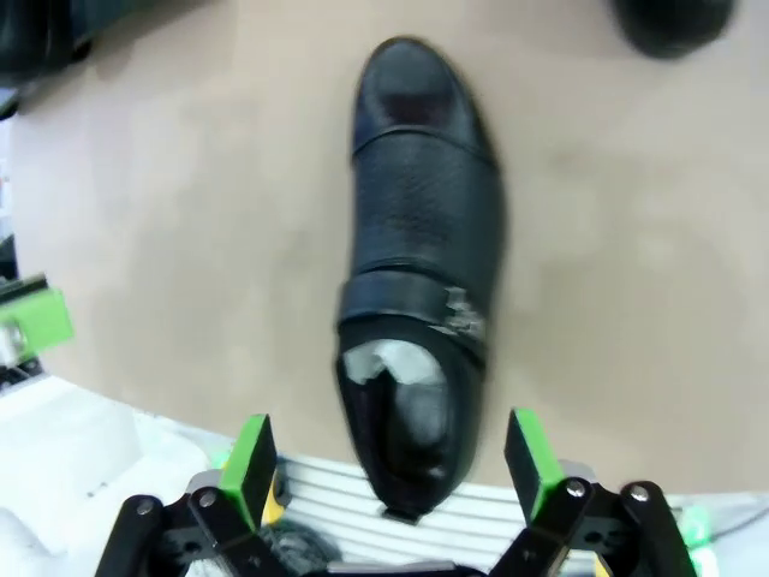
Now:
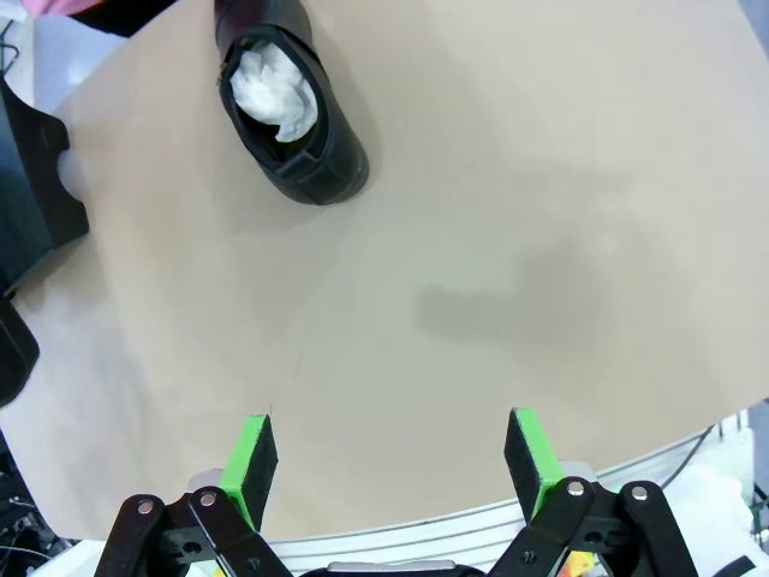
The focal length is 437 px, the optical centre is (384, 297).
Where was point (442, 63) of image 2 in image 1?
out of view
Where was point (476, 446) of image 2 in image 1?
[680, 426]
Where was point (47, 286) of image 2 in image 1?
[137, 48]
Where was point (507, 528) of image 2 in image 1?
hidden
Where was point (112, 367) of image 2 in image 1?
[198, 171]
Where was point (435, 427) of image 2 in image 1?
[652, 388]
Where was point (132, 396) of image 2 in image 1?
[216, 218]
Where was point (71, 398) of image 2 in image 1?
[119, 203]
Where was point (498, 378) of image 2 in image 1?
[741, 352]
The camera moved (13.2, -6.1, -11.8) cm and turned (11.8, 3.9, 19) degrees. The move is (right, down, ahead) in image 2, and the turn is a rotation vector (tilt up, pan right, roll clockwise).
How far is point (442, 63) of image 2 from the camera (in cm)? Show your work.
Match in image 1: out of view, so can't triangulate
Depth by eye ≈ 31.9 cm
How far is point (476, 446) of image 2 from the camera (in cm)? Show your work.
Match in image 1: (680, 426)
Lens distortion: too large to triangulate
Depth by eye ≈ 35.6 cm
